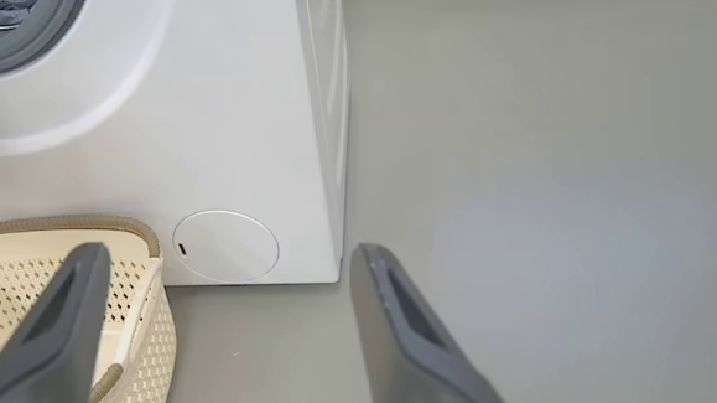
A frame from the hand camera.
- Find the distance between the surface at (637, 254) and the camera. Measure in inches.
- 25.6 in
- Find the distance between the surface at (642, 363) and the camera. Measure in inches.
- 22.1 in
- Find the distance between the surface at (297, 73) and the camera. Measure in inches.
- 17.9 in
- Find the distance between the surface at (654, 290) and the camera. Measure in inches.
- 24.2 in
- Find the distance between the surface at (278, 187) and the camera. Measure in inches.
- 20.9 in
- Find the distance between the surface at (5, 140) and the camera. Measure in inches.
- 19.9 in
